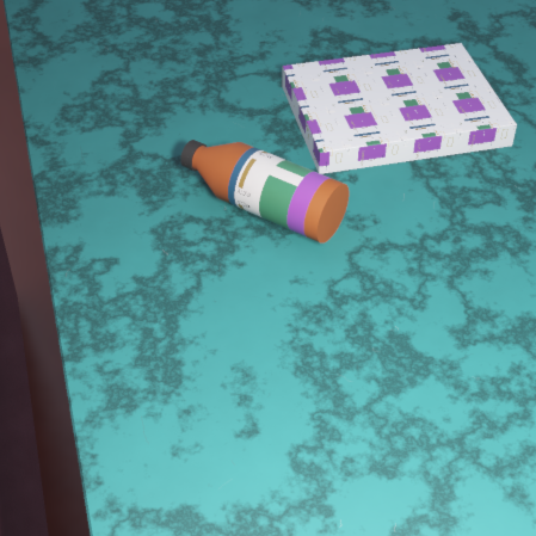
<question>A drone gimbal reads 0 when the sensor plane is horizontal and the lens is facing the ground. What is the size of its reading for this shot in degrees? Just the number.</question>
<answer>45</answer>
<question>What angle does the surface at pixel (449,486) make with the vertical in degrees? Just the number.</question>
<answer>90</answer>
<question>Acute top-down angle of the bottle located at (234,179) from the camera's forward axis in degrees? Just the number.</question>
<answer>58</answer>
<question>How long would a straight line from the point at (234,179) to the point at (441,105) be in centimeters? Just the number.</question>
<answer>27.0</answer>
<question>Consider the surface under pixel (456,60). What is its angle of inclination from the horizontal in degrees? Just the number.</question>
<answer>0</answer>
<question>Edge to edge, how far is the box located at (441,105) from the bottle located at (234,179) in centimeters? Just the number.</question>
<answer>4.6</answer>
